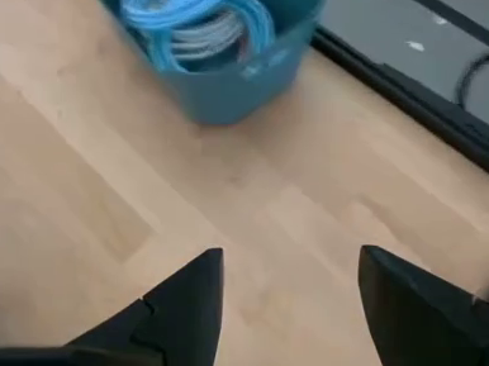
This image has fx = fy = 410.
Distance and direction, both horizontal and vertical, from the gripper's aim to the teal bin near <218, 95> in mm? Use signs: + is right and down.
[-44, -2]
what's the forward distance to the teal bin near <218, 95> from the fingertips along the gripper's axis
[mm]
327
